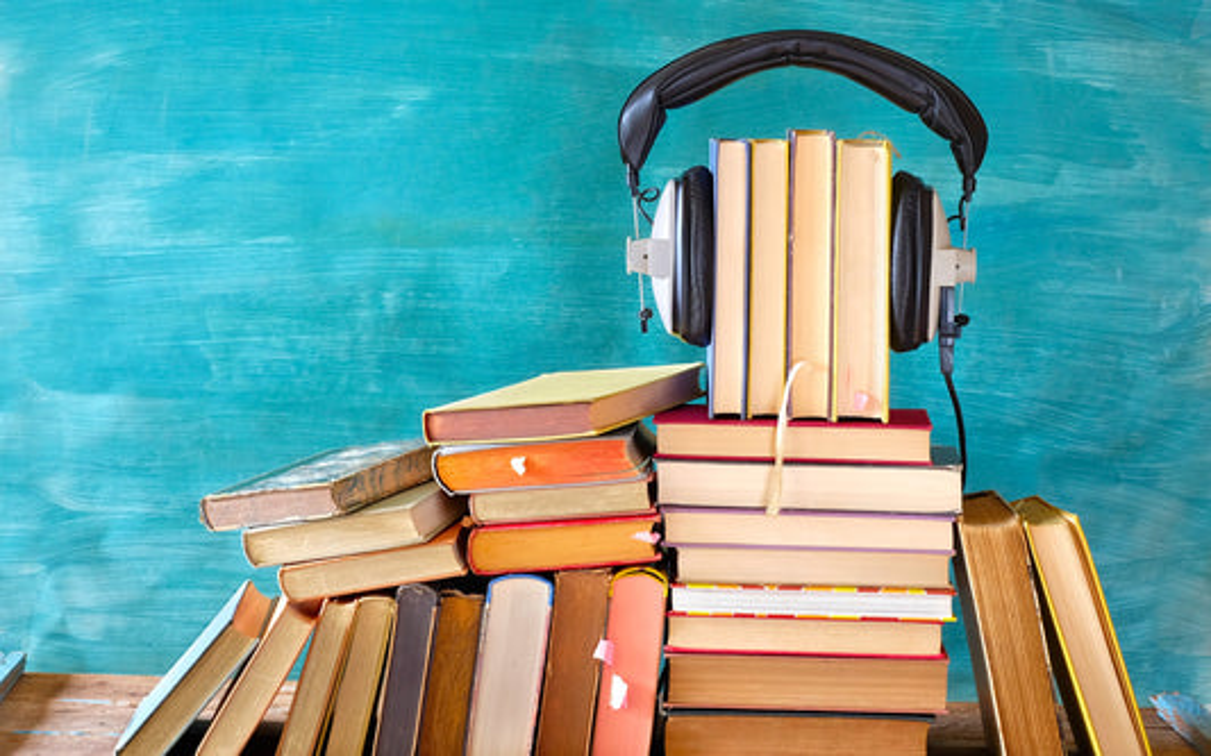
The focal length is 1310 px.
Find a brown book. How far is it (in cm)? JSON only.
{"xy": [812, 271], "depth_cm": 78.5}
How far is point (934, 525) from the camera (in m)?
0.77
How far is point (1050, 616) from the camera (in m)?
0.78
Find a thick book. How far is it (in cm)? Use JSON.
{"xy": [814, 484], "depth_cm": 77.9}
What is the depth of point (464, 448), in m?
0.80
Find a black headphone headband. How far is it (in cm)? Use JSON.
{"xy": [805, 53], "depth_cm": 83.1}
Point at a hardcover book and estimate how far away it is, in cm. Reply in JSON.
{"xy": [564, 405], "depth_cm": 78.0}
